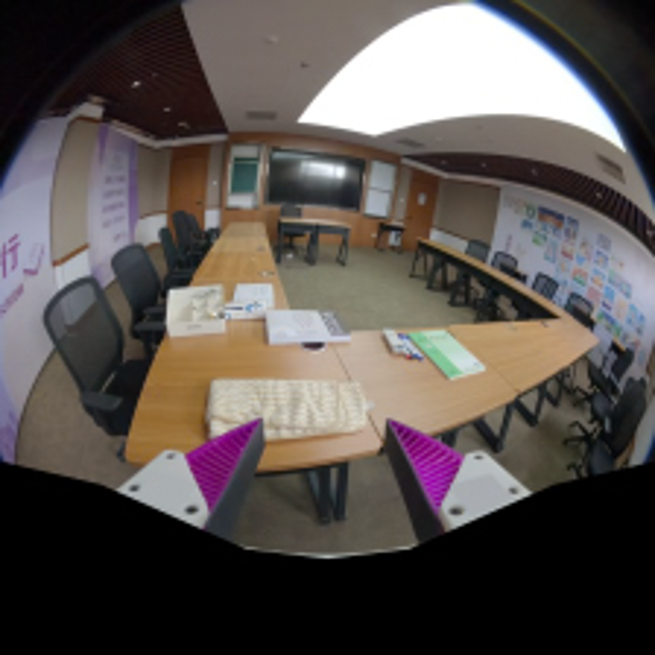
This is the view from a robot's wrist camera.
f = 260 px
Where in the image do you see a screen, and how far from the camera (in centimeters)? (Use n/a if it's out of view.)
(x=317, y=179), 524.0 centimeters

Estimate depth: the surface at (x=393, y=320).
287.7 centimeters

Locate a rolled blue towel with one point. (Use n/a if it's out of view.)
n/a

Locate a long wooden table and estimate the distance from the camera (centimeters). (Use n/a if it's out of view.)
(x=410, y=393), 68.7 centimeters

Find a beige checked towel. Give the pixel, then the depth in centimeters. (Use n/a if it's out of view.)
(x=293, y=407), 55.8 centimeters

The surface at (x=168, y=191) or the surface at (x=481, y=457): which one is nearer the camera?
the surface at (x=481, y=457)

